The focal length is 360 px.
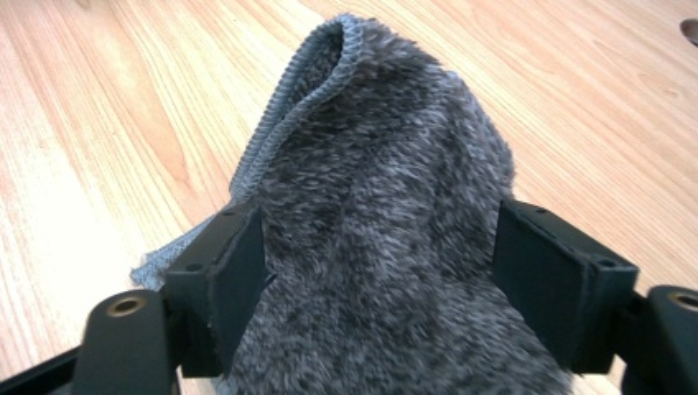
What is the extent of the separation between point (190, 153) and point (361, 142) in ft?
0.292

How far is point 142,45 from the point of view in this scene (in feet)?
0.669

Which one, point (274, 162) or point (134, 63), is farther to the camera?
point (134, 63)

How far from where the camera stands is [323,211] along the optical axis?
0.472ft

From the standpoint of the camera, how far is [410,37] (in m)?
0.239

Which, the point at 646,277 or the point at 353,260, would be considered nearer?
the point at 353,260

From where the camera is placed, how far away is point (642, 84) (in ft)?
0.804

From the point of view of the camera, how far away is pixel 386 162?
0.136 metres

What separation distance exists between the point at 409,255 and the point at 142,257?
4.26 inches

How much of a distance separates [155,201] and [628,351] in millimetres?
168

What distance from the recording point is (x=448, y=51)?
23.6 centimetres

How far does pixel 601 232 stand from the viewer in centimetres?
18.1

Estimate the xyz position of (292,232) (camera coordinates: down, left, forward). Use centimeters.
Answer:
(1.4, 2.1, 13.7)

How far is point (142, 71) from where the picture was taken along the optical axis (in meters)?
0.194

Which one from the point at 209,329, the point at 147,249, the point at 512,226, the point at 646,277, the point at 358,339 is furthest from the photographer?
the point at 646,277

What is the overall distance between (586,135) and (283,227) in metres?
0.192

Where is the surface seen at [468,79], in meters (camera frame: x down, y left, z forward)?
(-0.074, -0.076, 0.225)

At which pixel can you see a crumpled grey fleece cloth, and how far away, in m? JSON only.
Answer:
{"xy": [387, 124], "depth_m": 0.136}
